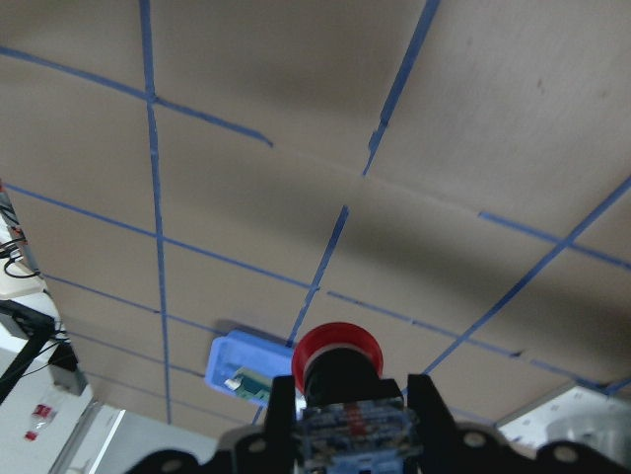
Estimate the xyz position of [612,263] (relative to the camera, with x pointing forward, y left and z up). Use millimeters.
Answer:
(479, -308, -31)

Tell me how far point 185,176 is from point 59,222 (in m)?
0.270

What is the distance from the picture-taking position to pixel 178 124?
47.9 cm

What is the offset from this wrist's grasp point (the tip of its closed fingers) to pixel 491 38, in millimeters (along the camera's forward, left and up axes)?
(186, -119, 209)

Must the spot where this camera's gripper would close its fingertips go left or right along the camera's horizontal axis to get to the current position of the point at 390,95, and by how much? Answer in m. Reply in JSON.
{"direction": "right", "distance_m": 0.050}

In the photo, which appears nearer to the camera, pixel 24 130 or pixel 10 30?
pixel 10 30

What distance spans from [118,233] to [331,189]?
0.347 meters

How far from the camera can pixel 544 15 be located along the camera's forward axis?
12.84 inches

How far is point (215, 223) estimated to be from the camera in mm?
588

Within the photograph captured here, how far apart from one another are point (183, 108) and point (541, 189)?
360 mm

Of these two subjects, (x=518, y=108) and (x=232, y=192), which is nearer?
(x=518, y=108)

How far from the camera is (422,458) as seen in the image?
123 millimetres

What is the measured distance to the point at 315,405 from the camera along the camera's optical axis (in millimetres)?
157

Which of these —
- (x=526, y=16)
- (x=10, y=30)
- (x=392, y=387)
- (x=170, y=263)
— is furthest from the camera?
(x=170, y=263)

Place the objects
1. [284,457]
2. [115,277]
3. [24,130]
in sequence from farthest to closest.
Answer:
[115,277]
[24,130]
[284,457]

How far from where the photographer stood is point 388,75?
38.5 centimetres

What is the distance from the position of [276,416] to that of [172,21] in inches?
14.81

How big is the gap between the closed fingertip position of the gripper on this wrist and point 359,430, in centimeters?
2.9

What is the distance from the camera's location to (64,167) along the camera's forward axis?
0.579 meters

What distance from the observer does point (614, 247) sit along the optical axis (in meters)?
0.463

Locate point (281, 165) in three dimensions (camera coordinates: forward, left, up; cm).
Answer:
(48.7, 4.2, 7.3)

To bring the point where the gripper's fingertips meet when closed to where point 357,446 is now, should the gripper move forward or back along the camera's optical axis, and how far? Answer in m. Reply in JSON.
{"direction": "back", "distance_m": 0.035}

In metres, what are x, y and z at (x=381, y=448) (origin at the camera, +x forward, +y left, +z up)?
(0.124, -0.016, -0.058)

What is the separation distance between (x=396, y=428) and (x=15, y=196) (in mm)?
698

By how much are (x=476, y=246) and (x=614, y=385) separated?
0.322m

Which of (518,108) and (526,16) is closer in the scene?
(526,16)

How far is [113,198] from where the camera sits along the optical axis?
0.602 metres
